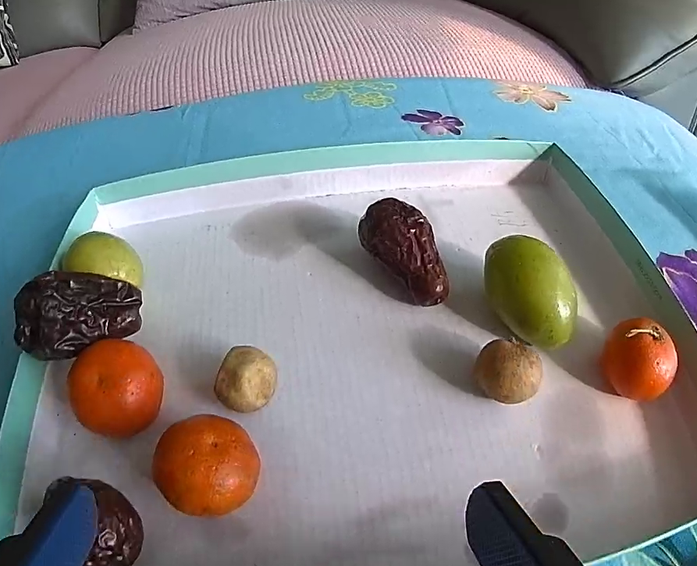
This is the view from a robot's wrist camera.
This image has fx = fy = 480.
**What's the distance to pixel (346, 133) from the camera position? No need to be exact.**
~34 cm

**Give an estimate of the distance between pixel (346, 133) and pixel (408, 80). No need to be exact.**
~13 cm

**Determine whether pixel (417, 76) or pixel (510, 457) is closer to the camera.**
Pixel (510, 457)

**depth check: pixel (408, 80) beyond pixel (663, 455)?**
Yep

